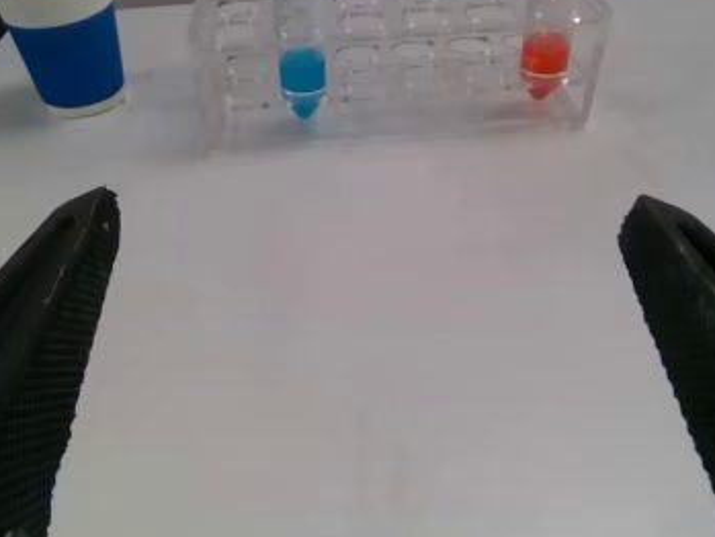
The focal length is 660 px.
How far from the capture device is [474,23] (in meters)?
0.385

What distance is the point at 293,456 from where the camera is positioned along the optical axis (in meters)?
0.253

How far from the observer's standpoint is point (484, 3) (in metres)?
0.403

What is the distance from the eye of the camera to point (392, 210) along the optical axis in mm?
361

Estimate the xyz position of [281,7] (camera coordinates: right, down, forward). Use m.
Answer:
(-0.043, -0.148, 0.367)

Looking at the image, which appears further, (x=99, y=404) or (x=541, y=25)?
(x=541, y=25)

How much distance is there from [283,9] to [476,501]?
27.4 centimetres

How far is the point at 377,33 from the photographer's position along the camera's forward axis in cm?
37.9

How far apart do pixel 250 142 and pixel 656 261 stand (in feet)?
1.086

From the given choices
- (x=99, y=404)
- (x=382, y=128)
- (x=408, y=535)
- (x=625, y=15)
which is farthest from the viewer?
(x=625, y=15)

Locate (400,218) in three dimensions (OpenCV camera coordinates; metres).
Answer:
(0.022, -0.027, 0.356)

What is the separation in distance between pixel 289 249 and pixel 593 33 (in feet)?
0.704

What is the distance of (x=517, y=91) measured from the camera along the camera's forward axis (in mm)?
415

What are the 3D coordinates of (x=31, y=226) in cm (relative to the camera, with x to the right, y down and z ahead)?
(-18.2, -2.4, 35.7)

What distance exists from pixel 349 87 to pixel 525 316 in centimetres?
17.9

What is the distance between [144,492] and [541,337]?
0.573 ft

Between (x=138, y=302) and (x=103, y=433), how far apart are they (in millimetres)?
73

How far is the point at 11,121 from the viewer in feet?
1.444

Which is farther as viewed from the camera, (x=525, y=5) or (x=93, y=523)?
(x=525, y=5)

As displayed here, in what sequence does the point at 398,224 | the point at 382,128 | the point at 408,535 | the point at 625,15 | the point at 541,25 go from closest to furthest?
the point at 408,535 → the point at 398,224 → the point at 541,25 → the point at 382,128 → the point at 625,15

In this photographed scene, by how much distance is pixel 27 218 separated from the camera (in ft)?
1.186

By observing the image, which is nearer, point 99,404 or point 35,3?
point 99,404

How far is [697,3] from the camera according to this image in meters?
0.546
